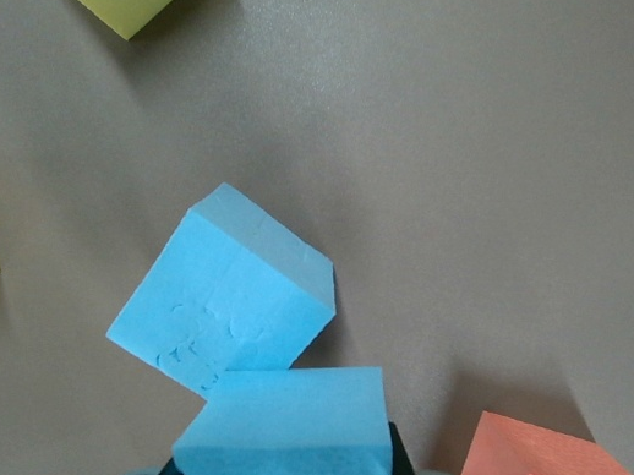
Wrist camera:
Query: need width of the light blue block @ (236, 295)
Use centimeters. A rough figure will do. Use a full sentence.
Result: The light blue block @ (236, 295) measures 6cm across.
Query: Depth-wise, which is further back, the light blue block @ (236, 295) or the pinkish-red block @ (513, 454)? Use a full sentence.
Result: Out of the light blue block @ (236, 295) and the pinkish-red block @ (513, 454), the one further from the camera is the pinkish-red block.
